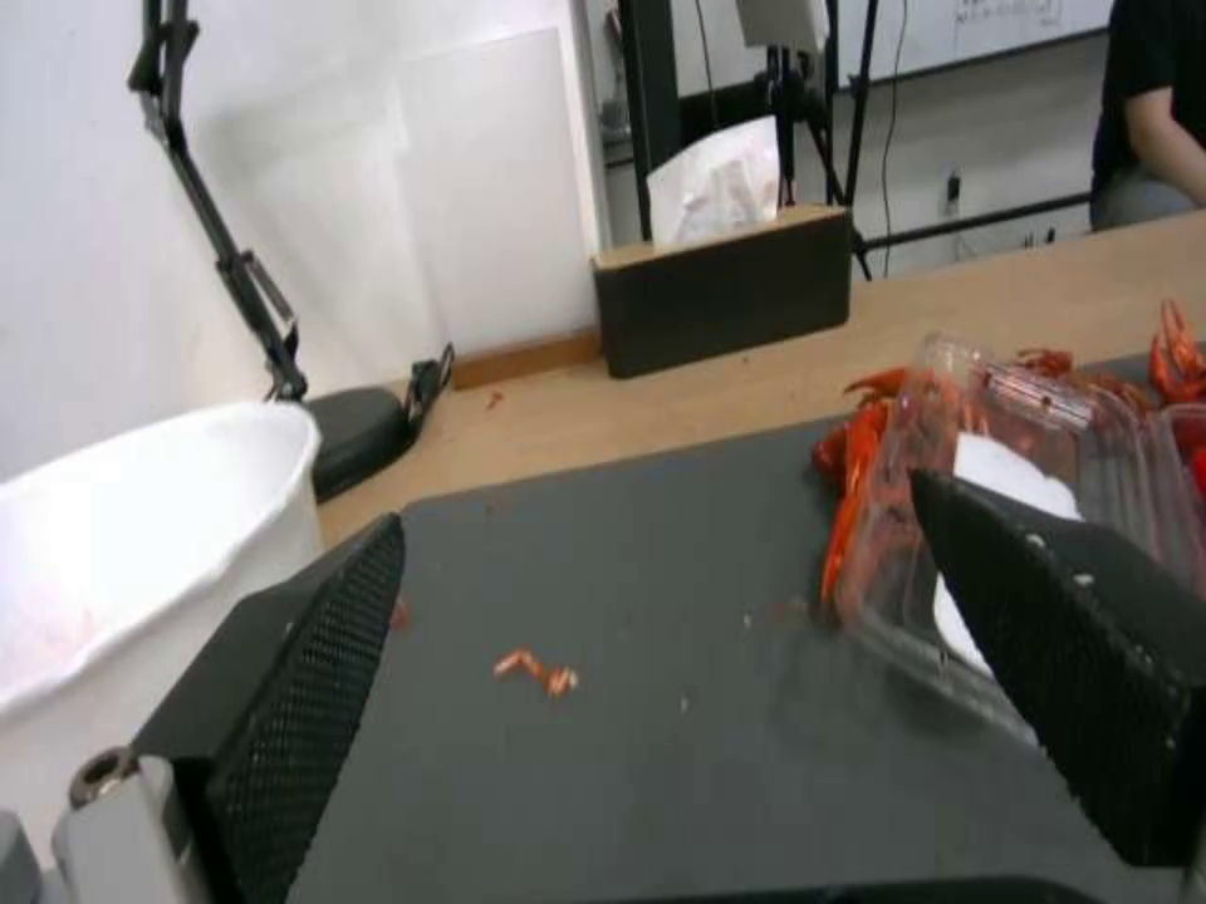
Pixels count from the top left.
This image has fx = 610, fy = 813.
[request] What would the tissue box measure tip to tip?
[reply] 0.23 meters.
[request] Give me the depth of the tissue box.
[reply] 0.54 meters.
